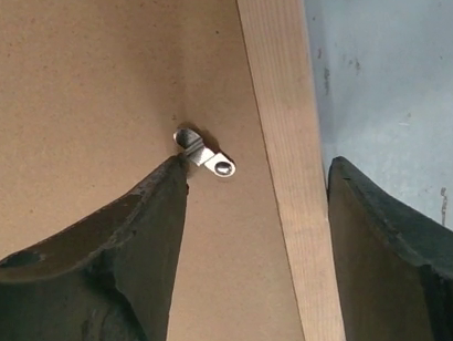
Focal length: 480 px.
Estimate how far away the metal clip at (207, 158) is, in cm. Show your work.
Actual size ≈ 2.3 cm
Edge pixels: (176, 133), (230, 176)
Apparent size = √((230 − 176)² + (176 − 133)²) = 69 px
Distance = focal length × actual size ÷ apparent size = 480 × 2.3 ÷ 69 = 16.0 cm
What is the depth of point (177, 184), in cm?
12.8
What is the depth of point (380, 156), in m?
0.157
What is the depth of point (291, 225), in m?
0.163
